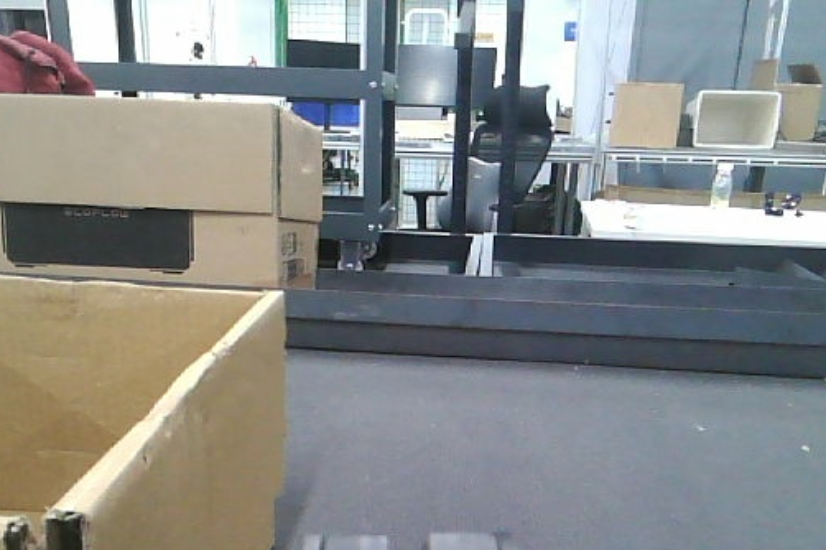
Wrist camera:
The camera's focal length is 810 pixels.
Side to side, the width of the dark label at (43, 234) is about 7.6 cm.
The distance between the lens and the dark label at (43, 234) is 105.6 cm.
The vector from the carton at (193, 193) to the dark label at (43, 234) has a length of 20.9 cm.
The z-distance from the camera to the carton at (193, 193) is 101.9 cm.
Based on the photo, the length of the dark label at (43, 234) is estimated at 24.5 cm.
